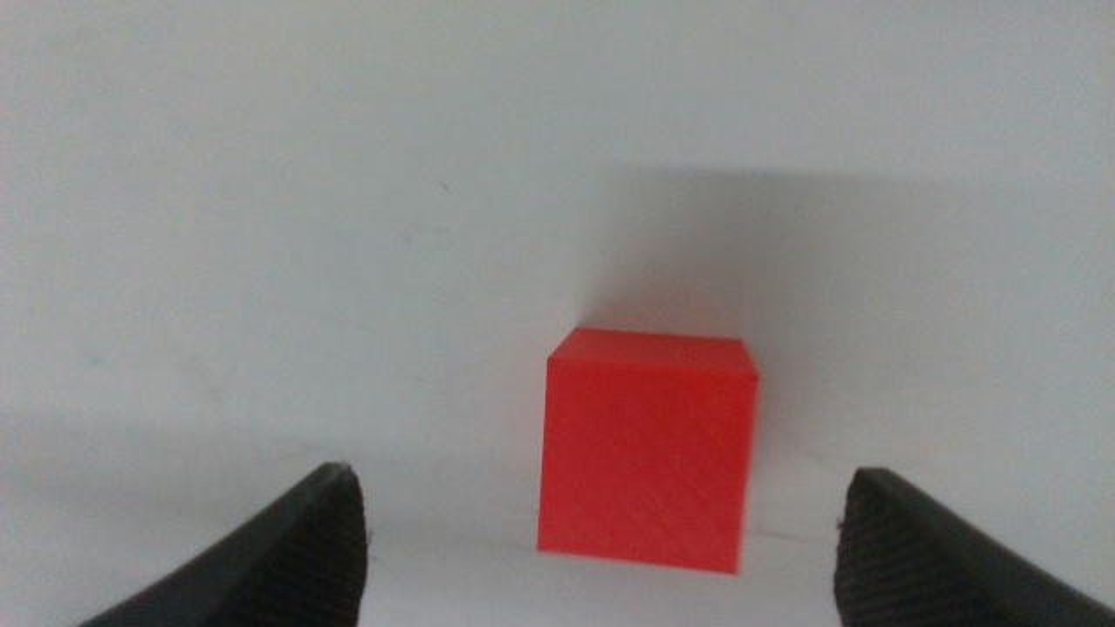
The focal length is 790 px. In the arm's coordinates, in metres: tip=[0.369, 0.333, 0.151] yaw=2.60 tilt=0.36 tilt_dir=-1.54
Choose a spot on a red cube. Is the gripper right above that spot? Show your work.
Red cube: pixel (648, 392)
Going straight down, the gripper lands at: (642, 436)
Offset right in the picture ≈ 0.002 m
Offset up in the picture ≈ 0.009 m
Picture right, in the arm's axes = (cos(yaw), sin(yaw)) = (cos(2.60), sin(2.60)) = (-0.857, 0.516)
Picture up, in the arm's axes = (-sin(yaw), cos(yaw)) = (-0.516, -0.857)
Move = offset right * picture right + offset up * picture up = 0.002 * (-0.857, 0.516) + 0.009 * (-0.516, -0.857) = (-0.006, -0.007) m
Goal = tip + move = (0.369, 0.333) + (-0.006, -0.007) = (0.363, 0.326) m
Length of the move = sqrt((-0.006)^2 + (-0.007)^2) = 0.009 m
Lined up (within 0.02 m)? 0.009 < 0.02, so yes
